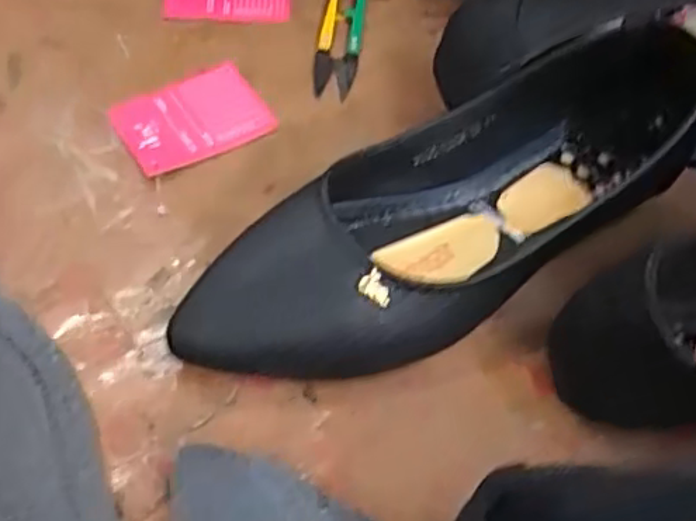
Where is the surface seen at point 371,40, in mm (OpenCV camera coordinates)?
(14, -125, 446)

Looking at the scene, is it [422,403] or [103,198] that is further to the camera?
[103,198]

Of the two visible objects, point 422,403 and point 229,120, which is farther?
point 229,120

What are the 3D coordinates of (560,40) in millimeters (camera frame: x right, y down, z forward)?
(94, -98, 351)

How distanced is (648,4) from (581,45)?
0.042m

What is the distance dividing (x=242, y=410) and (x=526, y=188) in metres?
0.171

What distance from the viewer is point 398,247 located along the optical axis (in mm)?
362

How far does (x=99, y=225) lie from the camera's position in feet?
1.210

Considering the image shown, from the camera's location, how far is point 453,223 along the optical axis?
369 millimetres

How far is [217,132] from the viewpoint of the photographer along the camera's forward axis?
0.404 m

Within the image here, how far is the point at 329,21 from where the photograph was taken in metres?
0.447

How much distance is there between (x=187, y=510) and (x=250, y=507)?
0.077ft

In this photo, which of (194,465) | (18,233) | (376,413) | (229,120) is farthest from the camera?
(229,120)

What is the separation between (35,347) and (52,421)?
0.032 meters

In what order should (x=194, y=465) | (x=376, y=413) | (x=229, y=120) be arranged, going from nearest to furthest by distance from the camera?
1. (x=194, y=465)
2. (x=376, y=413)
3. (x=229, y=120)

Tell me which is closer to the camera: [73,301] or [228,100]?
[73,301]

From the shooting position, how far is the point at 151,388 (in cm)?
32.4

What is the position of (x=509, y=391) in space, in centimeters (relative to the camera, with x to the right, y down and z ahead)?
(6.9, 5.6, 33.8)

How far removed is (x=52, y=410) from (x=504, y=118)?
0.233 m

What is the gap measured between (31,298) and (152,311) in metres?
0.056

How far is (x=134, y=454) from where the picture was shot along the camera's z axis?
31.3 centimetres

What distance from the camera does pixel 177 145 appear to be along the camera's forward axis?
1.301 ft

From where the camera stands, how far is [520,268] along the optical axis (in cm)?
33.0
